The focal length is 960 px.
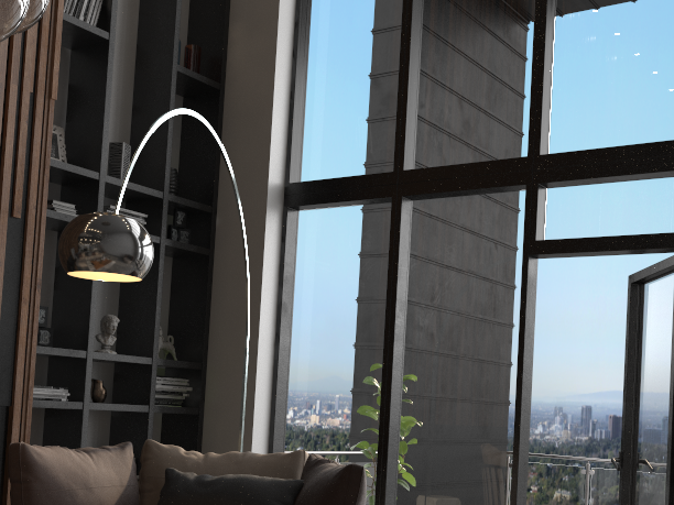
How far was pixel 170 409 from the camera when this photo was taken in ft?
19.4

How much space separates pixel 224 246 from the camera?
6.29 m

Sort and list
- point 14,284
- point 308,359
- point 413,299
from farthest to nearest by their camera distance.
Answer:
point 308,359
point 413,299
point 14,284

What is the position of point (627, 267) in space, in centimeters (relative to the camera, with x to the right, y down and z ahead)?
(680, 38, 2275)

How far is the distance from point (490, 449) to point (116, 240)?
9.36 feet

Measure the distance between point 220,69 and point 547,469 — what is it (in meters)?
5.60

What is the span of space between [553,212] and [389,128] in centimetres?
124

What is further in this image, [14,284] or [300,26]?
[300,26]

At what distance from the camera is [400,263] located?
225 inches

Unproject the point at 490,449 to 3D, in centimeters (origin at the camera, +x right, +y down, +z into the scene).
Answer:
(85, 109, 527)

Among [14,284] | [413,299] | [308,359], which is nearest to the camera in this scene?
[14,284]

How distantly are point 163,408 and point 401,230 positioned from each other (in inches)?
71.7

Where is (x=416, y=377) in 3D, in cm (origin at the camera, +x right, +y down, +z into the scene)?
(47, 74, 561)

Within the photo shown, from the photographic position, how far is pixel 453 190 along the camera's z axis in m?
5.57

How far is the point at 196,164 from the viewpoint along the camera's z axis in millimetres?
6498

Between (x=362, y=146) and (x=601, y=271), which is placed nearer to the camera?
(x=362, y=146)

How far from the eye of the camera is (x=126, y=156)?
591 centimetres

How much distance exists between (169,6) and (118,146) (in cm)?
100

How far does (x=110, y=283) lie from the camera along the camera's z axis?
603cm

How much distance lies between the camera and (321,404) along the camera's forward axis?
19.6 feet

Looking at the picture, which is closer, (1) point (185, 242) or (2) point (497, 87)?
(2) point (497, 87)

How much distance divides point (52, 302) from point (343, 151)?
202 centimetres

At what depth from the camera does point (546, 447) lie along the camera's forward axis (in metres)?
22.8
